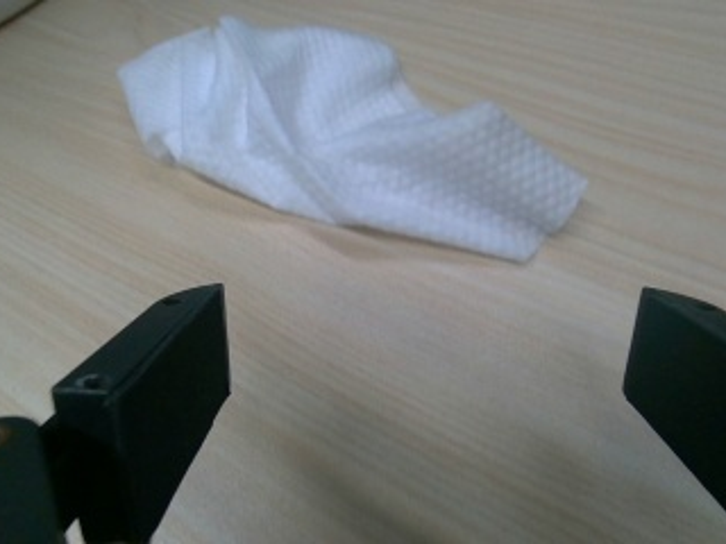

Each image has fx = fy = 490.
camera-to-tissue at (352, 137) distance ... 15.1 centimeters
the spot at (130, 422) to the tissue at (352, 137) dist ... 11.3 centimeters
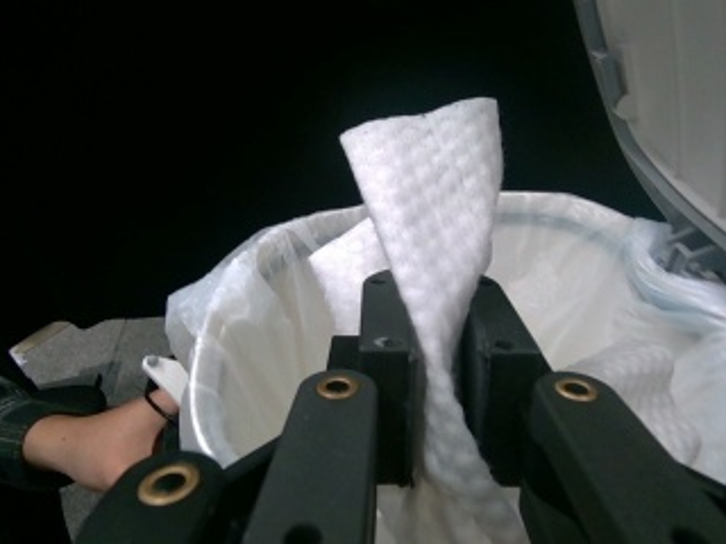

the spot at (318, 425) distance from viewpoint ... 6.1 centimeters
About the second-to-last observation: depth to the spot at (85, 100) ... 19.1 centimeters
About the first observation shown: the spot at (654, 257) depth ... 14.0 centimeters
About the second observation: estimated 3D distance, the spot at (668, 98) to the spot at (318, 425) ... 21.8 centimeters
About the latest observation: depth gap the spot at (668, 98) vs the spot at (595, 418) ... 14.4 centimeters
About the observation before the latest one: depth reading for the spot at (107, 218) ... 16.0 centimeters
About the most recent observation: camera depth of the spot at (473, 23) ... 100.7 centimeters
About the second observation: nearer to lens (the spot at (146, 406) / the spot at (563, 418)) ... The spot at (563, 418)
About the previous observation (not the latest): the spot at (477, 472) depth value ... 11.4 centimeters
